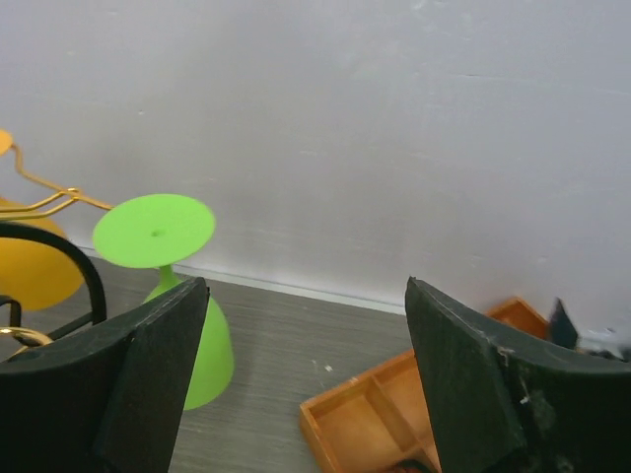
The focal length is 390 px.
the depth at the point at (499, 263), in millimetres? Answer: About 502 mm
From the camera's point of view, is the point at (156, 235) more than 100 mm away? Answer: Yes
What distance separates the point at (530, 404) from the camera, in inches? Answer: About 2.6 in
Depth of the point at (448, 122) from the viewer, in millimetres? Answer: About 394 mm
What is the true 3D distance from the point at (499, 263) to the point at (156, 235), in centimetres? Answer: About 42.9 cm
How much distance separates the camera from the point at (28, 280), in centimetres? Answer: About 37.2 cm
